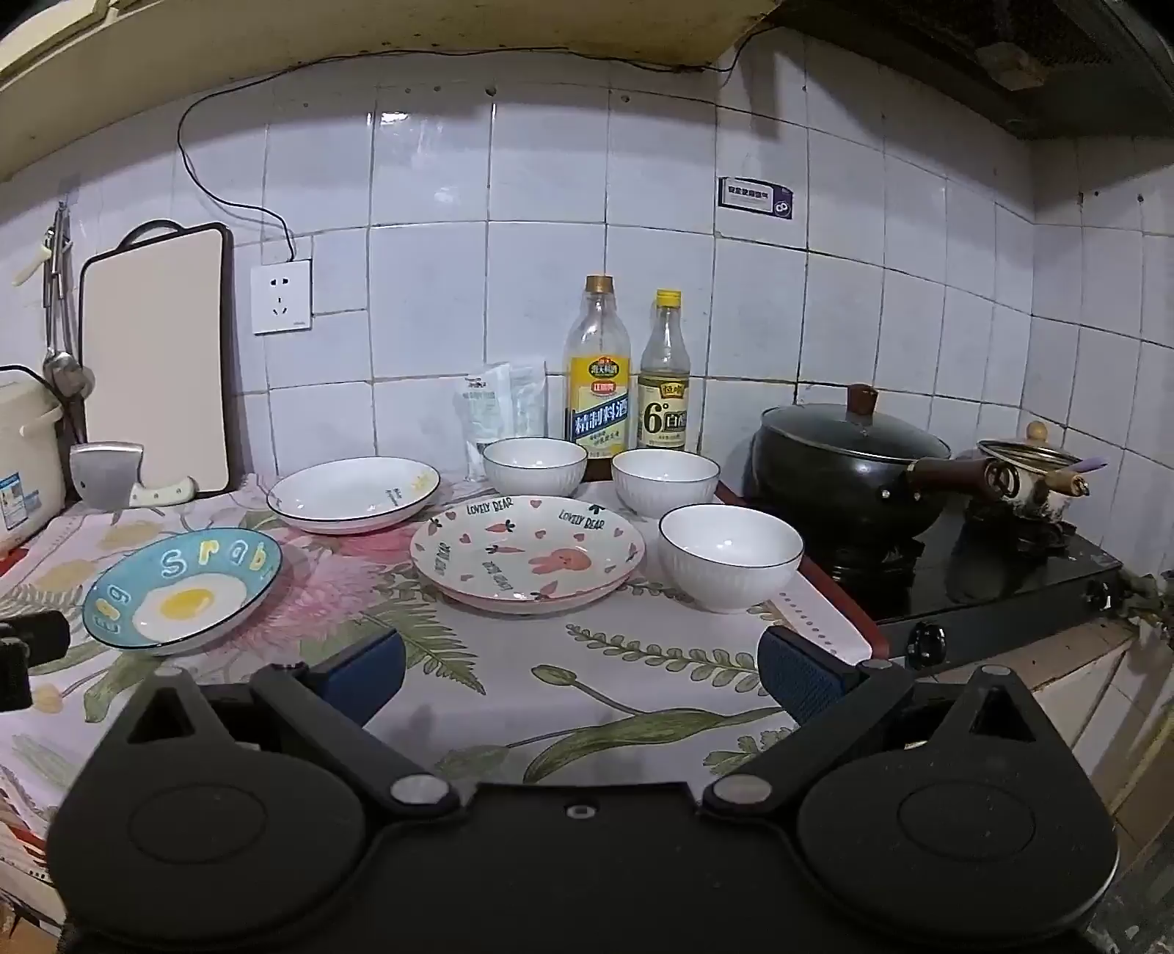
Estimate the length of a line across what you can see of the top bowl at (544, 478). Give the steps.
True size: about 11.2 cm
Edge pixels: (484, 464), (585, 467)
Apparent size = sqrt((585 - 484)^2 + (467 - 464)^2) = 101 px
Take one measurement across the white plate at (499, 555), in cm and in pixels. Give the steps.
True size: about 20.0 cm
Edge pixels: (411, 548), (641, 560)
Apparent size = sqrt((641 - 411)^2 + (560 - 548)^2) = 230 px
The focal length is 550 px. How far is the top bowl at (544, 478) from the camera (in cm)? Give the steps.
Distance = focal length * true size / apparent size = 550 * 11.2 / 101 = 61.0 cm
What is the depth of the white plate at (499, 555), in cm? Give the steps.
Distance = focal length * true size / apparent size = 550 * 20.0 / 230 = 47.8 cm
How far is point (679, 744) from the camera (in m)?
0.329
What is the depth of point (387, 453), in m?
0.724
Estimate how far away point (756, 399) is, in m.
0.788
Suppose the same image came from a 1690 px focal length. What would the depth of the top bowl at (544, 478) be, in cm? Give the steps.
Distance = focal length * true size / apparent size = 1690 * 11.2 / 101 = 187.4 cm
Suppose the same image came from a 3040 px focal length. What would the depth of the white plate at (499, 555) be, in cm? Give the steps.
Distance = focal length * true size / apparent size = 3040 * 20.0 / 230 = 264.3 cm
